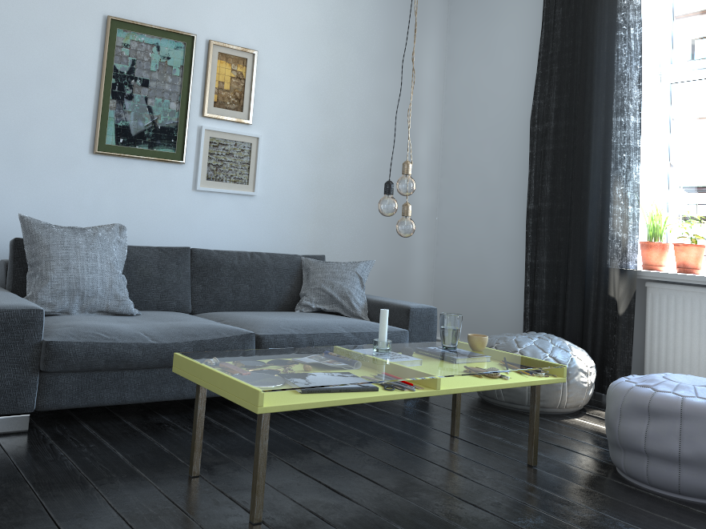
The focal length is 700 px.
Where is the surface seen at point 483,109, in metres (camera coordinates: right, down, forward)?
(0.99, -1.17, 5.26)

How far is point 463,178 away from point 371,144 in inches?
30.8

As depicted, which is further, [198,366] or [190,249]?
[190,249]

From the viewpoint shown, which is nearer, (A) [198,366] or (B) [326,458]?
(A) [198,366]

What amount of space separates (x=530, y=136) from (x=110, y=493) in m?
3.52

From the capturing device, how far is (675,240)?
181 inches

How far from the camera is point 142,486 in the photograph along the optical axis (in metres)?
2.37

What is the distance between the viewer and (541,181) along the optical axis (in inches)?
183

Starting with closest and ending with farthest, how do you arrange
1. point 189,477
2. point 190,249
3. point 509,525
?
point 509,525, point 189,477, point 190,249

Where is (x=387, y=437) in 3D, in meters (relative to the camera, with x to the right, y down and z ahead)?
(0.15, 0.73, 3.16)

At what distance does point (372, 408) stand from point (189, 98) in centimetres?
215

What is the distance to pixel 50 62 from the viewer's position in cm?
378

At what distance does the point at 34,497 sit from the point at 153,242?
2.20 metres

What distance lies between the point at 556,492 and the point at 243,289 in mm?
2122

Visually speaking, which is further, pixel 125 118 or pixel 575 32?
pixel 575 32

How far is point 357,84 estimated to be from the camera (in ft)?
16.6

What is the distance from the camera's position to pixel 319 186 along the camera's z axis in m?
4.94

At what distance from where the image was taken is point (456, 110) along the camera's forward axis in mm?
5495

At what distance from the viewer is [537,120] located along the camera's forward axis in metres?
4.70

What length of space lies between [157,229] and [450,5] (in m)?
3.05

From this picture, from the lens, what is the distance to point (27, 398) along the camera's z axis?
2795 mm

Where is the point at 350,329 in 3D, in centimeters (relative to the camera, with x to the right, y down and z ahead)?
(-2, 33, 375)

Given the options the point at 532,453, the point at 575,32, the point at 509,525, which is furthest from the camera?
the point at 575,32
